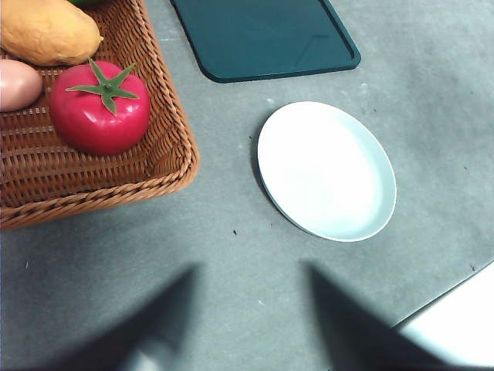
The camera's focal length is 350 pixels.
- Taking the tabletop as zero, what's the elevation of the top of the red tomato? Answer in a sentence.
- Its top is 81 mm up.
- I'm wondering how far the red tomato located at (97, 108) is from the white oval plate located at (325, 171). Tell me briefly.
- Somewhere around 266 mm.
